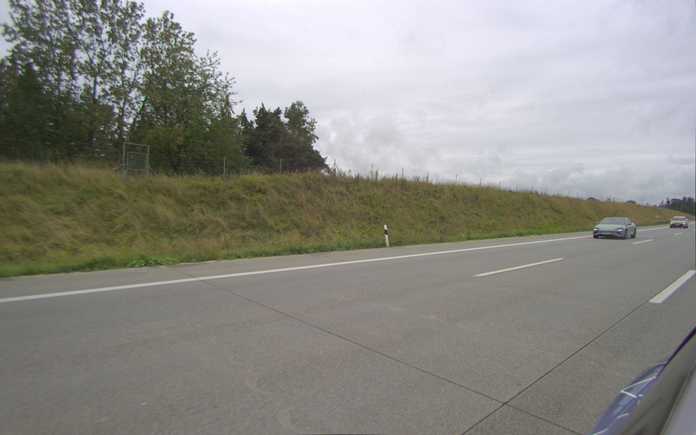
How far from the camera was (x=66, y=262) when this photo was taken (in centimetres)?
1014

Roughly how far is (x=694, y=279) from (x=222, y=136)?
34.9m

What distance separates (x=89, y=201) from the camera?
15096mm

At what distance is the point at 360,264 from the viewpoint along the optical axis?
1088cm

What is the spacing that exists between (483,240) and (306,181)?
38.5 feet

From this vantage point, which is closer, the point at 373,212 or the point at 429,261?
the point at 429,261

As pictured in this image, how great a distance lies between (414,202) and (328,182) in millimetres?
7556

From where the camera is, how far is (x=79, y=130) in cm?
2438

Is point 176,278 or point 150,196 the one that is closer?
point 176,278

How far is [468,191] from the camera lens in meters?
36.3

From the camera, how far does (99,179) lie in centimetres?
1622

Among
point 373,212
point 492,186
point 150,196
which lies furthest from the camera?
point 492,186

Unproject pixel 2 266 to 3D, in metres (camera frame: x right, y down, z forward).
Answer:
(-9.56, 1.43, 10.09)

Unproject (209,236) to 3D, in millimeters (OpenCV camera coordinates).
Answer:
(-6145, 1002, 16542)

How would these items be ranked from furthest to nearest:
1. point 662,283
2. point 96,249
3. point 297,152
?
1. point 297,152
2. point 96,249
3. point 662,283

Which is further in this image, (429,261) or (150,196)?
(150,196)

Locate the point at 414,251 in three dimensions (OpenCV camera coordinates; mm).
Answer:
(2944, 1506, 14855)

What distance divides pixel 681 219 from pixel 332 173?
5552cm

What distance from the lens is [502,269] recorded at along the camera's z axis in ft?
32.8

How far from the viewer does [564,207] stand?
163ft

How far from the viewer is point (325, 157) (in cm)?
4624

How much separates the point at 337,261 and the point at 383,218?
13.6 meters

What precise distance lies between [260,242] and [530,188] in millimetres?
41830
